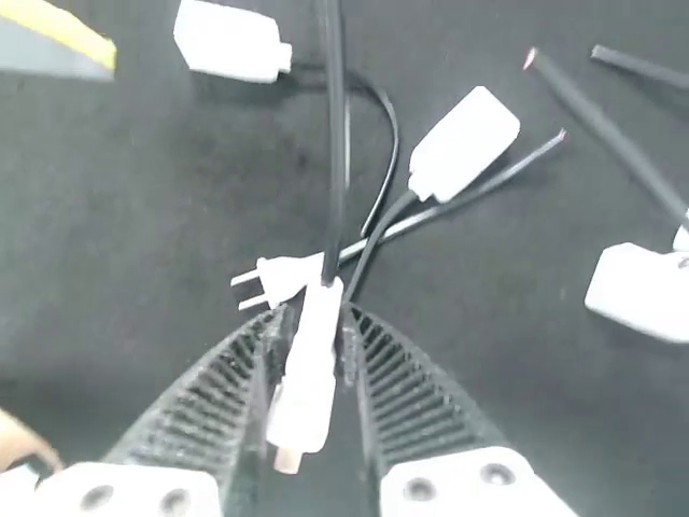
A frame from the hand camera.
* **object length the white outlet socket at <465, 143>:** 61 mm
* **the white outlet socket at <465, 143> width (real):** 33 mm
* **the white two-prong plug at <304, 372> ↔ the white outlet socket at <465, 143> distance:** 161 mm
